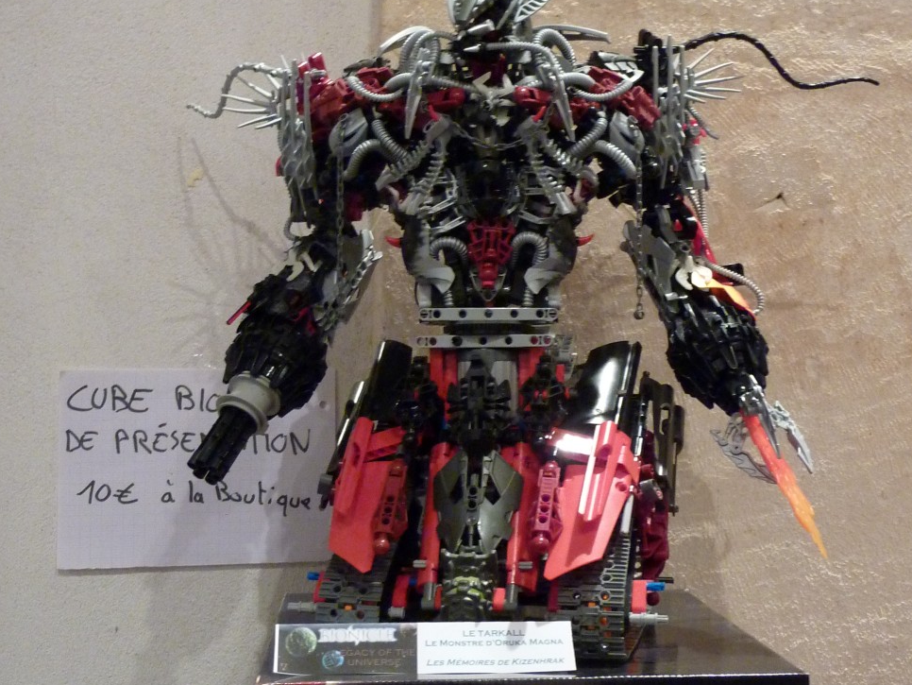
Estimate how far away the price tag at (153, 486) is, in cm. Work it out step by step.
Edge pixels: (57, 448), (334, 448)
Physical span: about 21.3 cm
Span in the image = 334 - 57 = 277 px
Focal length: about 1370 px
Depth = focal length * physical span / span in the image = 1370 * 21.3 / 277 = 105.3 cm
